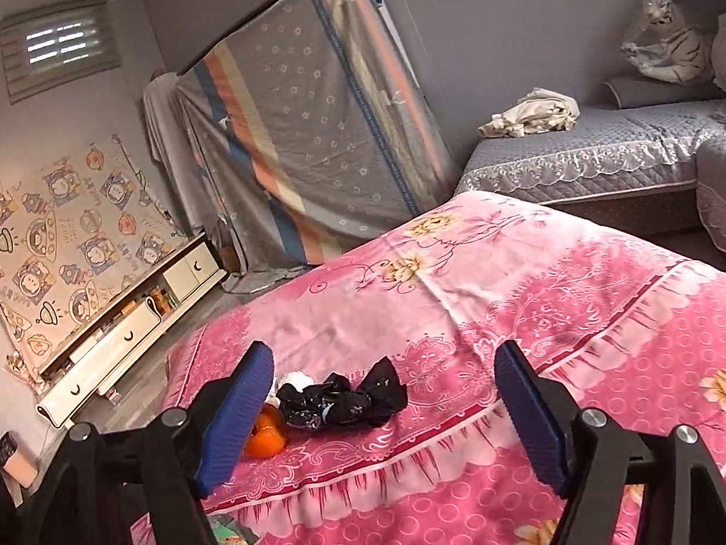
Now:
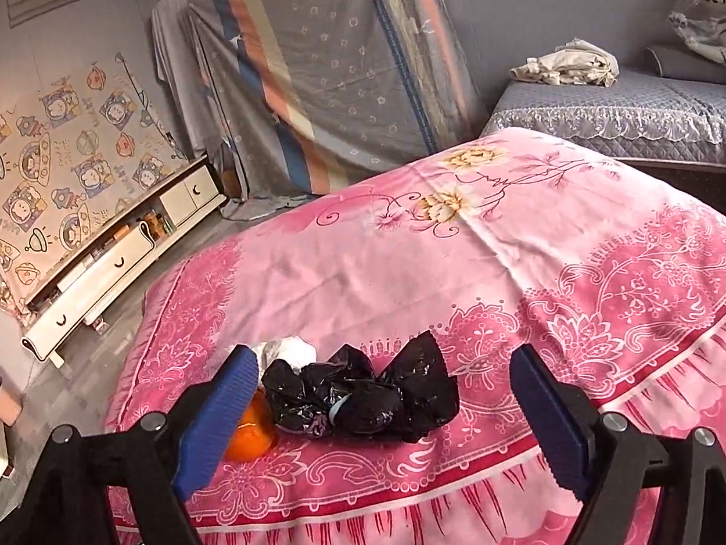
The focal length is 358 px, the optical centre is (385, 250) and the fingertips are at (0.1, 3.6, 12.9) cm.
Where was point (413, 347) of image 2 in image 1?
[377, 369]
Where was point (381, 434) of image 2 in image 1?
[357, 424]
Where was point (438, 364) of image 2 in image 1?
[394, 378]
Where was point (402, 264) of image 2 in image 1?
[374, 316]
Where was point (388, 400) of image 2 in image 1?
[360, 400]
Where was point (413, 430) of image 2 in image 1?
[376, 417]
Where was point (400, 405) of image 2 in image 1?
[368, 405]
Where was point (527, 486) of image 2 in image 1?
[454, 448]
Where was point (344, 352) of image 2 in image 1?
[331, 377]
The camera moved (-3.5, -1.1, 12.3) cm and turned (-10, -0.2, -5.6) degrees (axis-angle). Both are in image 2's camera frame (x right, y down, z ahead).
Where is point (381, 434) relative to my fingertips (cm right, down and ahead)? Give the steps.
In image 1: (357, 424)
Lens distortion: noticeable, but triangulation still works here
With the camera's turn undone = (357, 424) rotated by (10, 0.2, 5.6) degrees = (347, 349)
Disparity in y = 349 − 434 = -85 px
Pixels from centre = 349 − 250 = 99 px
Depth = (focal length × move down − pixels from centre × move ahead) ÷ disparity = (358 × (-1.1) − 99 × 12.3) ÷ (-85) = (-393.8 − 1217.7) ÷ (-85) = -1611.5 ÷ (-85) = 19.0 cm
Right of the camera ≈ -0.3 cm
Down from the camera ≈ 10.8 cm
From the fingertips = (right, down, depth) − fingertips = (-0.3, 10.8, 19.0) − (0.1, 3.6, 12.9) = (-0.4, 7.2, 6.1) cm
If I closed now, would that point be between the fingertips? no
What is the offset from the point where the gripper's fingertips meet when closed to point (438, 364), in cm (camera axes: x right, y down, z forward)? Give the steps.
In image 1: (394, 378)
Lens distortion: too large to triangulate
Estimated depth ≈ 23.1 cm
Right of the camera ≈ 3.5 cm
Down from the camera ≈ 7.7 cm
From the fingertips = (right, down, depth) − fingertips = (3.5, 7.7, 23.1) − (0.1, 3.6, 12.9) = (3.4, 4.1, 10.2) cm
If I closed now, would that point be between the fingertips? no
